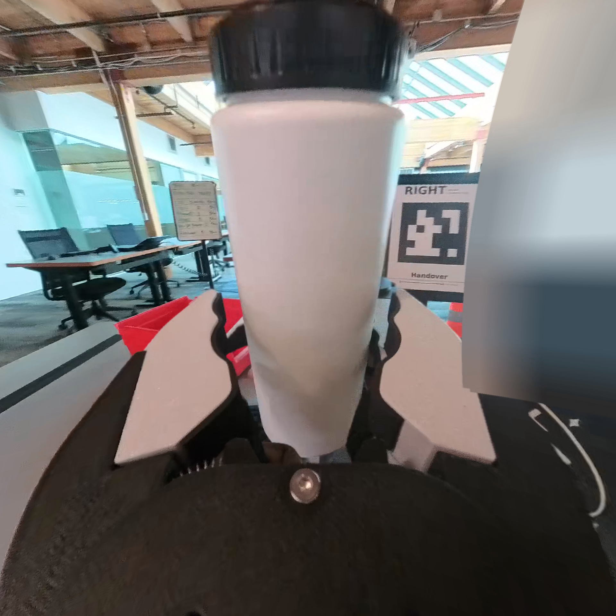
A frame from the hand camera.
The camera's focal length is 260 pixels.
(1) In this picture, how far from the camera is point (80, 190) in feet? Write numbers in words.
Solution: fifteen feet
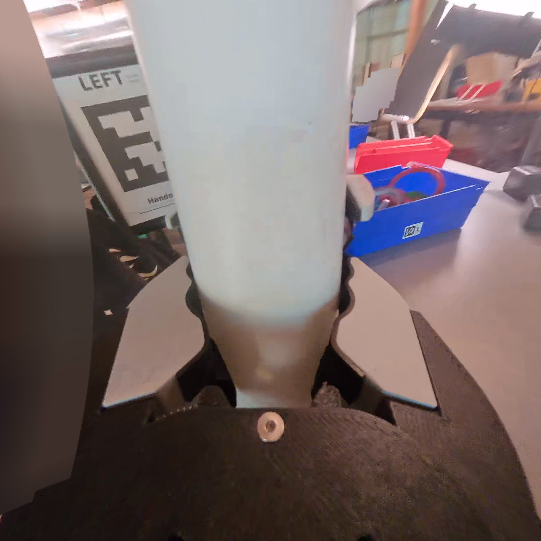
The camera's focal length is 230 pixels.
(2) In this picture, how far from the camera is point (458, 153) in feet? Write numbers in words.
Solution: nine feet
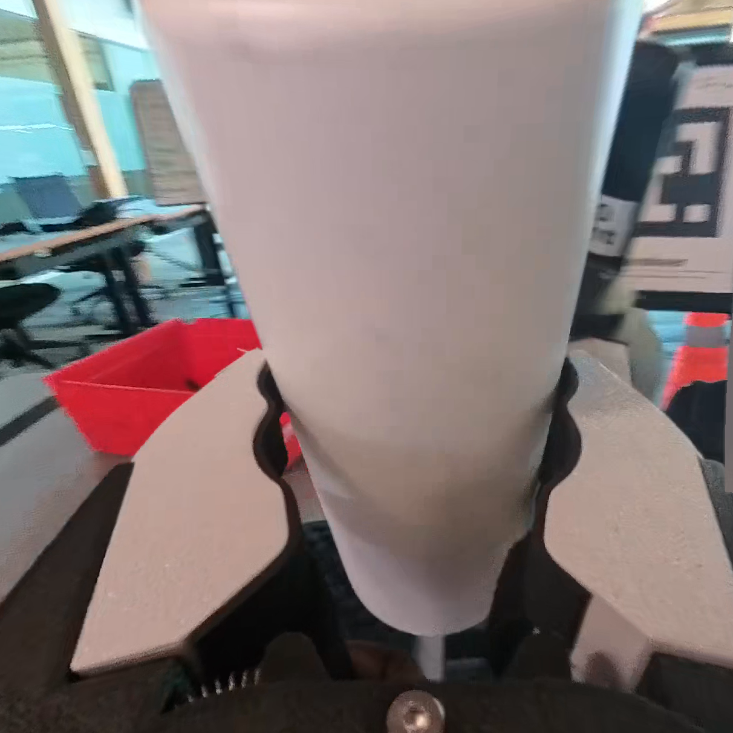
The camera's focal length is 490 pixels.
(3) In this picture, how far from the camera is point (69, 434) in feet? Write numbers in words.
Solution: two feet
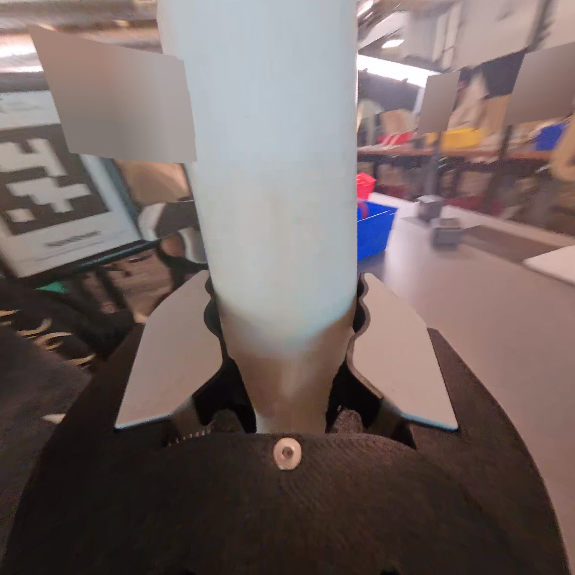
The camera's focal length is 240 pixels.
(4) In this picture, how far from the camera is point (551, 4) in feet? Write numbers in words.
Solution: three feet
